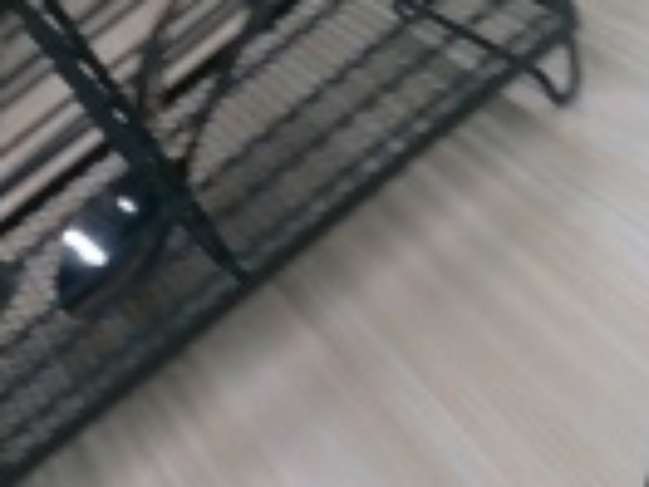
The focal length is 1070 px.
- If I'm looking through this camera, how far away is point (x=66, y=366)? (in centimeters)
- Roughly 29.7 cm from the viewpoint.
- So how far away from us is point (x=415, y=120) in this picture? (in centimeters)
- Looks like 30.6 cm.
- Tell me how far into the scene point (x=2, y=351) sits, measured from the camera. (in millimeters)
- I'd estimate 307 mm.
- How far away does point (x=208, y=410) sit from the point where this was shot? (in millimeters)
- Roughly 274 mm from the viewpoint.
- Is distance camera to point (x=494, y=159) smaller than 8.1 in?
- No.
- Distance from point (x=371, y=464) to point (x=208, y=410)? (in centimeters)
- I'd say 4.8 cm.
